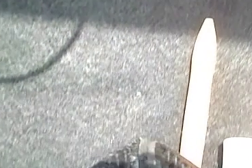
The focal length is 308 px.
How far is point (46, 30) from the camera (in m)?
0.157
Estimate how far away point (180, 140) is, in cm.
16.2
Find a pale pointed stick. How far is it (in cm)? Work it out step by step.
Location: (197, 97)
Edge pixels: (187, 90), (210, 93)
Apparent size = sqrt((210 - 187)^2 + (93 - 90)^2) = 23 px
Actual size: about 1.2 cm
Distance from the camera = focal length * actual size / apparent size = 308 * 1.2 / 23 = 16.1 cm
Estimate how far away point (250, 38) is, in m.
0.165
